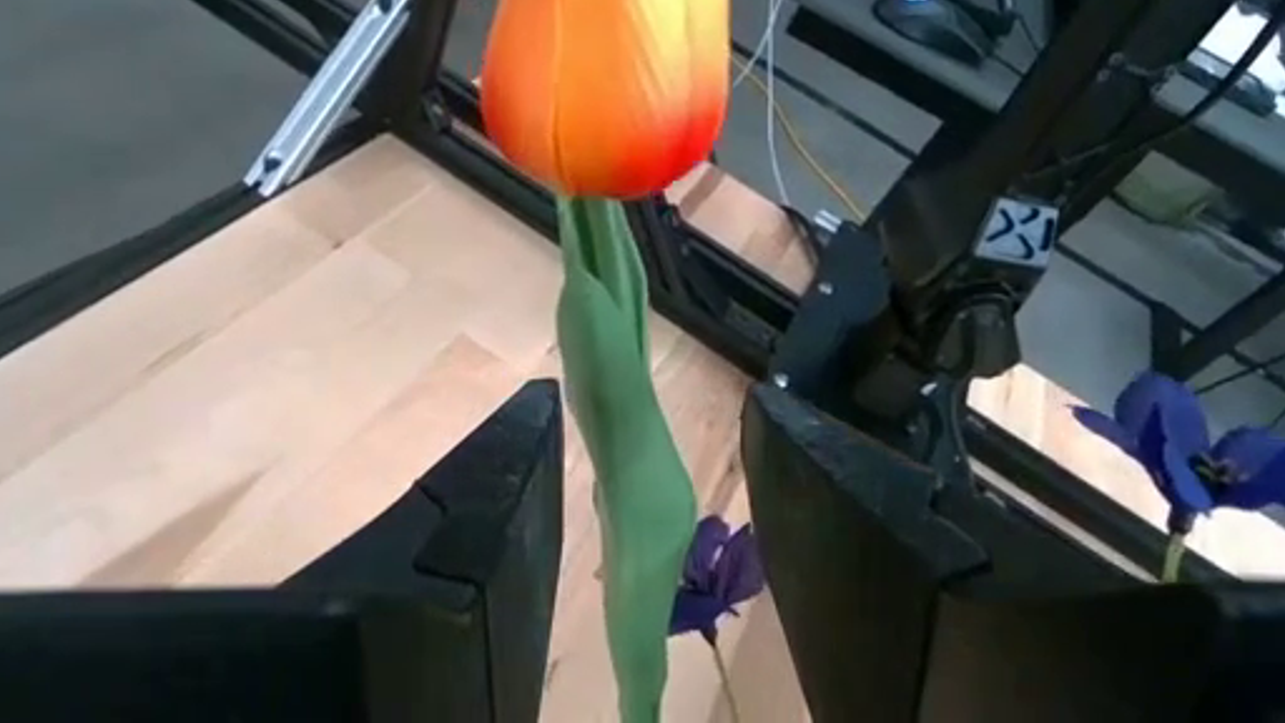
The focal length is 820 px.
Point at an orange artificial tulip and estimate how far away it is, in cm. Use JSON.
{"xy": [608, 36], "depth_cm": 9.6}
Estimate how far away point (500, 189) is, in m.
0.539
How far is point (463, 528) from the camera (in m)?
0.066
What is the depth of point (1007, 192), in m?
0.385
